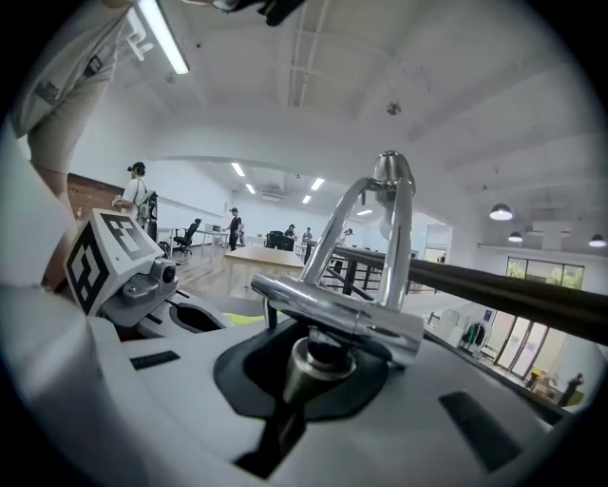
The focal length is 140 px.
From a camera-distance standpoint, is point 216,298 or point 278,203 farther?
point 278,203

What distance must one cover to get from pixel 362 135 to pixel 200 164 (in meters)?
5.307

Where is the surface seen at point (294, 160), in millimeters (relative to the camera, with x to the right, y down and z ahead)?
(-198, -1395, 2247)

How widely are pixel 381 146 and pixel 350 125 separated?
75.9cm

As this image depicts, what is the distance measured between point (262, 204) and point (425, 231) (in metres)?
7.124

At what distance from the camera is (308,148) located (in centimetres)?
224.9

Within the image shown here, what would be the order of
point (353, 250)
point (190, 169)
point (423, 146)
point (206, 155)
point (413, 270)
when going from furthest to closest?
point (190, 169) → point (423, 146) → point (206, 155) → point (353, 250) → point (413, 270)

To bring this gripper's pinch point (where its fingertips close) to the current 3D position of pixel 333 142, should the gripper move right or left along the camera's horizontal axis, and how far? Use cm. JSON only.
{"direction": "right", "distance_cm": 50.5}

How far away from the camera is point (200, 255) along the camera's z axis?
4.226 m

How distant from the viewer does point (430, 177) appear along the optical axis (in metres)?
2.658

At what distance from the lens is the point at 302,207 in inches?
281.11

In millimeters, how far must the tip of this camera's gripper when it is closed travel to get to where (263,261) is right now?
1312

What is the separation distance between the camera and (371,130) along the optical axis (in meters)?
2.308

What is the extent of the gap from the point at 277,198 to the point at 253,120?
4866 mm

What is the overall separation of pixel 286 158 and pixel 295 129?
595 mm

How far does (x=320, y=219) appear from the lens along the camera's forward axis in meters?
7.346

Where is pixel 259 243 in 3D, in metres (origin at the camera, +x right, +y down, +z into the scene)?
(-2.008, 0.078, 5.986)

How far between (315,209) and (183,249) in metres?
5.914

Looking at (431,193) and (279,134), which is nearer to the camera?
(279,134)

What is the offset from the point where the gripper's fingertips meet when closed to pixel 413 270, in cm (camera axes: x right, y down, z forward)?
(38.4, 4.7, 32.6)

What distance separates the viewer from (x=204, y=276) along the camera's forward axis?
2.797 metres

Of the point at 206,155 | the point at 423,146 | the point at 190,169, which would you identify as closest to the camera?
the point at 206,155

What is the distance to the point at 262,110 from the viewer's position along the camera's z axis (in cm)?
202.0

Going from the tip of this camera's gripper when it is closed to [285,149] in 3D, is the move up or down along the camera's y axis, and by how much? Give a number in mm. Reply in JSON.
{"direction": "up", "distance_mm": 1634}

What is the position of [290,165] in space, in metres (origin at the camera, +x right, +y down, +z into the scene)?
(-0.276, -1.287, 2.249)

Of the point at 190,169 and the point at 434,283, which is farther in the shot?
the point at 190,169

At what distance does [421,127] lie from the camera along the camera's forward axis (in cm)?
197.4
